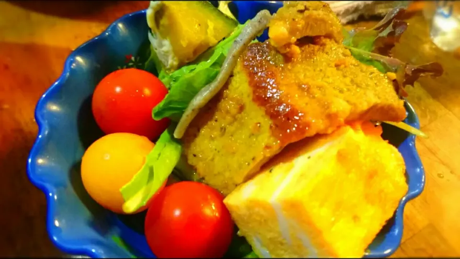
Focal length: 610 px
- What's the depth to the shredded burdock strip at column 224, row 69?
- 19.4cm
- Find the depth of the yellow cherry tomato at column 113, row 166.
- 18.8cm
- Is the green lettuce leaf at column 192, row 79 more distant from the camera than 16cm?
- yes
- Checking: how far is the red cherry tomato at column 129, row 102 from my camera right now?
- 20.5cm
